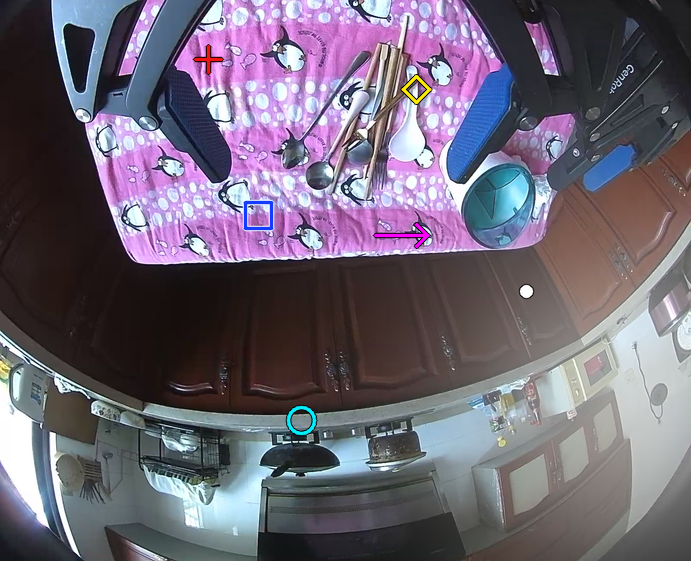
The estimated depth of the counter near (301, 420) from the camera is 74.7 cm.
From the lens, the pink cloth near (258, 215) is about 40.3 cm away.
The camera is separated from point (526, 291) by 108.4 cm.
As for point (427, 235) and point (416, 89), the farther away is point (427, 235).
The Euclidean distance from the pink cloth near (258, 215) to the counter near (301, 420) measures 69.8 cm.
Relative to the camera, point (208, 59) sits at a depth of 22.5 cm.
